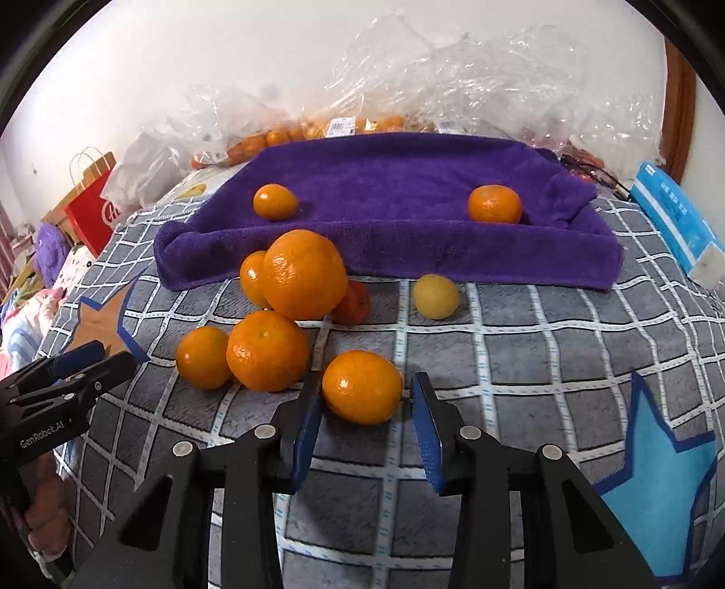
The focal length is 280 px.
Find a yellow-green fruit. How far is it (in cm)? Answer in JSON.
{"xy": [434, 293], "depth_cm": 14.2}
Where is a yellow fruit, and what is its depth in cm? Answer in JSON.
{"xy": [361, 385], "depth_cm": 10.1}
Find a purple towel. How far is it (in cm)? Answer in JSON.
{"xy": [389, 197], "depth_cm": 23.5}
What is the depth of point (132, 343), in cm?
15.5
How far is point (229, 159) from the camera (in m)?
0.365
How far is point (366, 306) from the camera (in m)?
0.151
